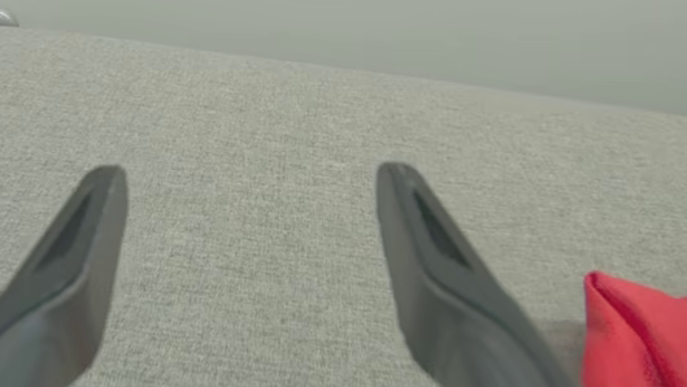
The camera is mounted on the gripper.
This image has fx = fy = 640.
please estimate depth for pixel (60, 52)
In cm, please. Around 38 cm.
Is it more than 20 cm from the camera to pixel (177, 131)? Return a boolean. true
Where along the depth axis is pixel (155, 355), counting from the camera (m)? Maybe 0.22 m.
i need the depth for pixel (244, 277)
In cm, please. Roughly 25 cm from the viewpoint.
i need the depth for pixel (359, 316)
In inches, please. Close to 10 in.
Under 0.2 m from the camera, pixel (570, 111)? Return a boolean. false
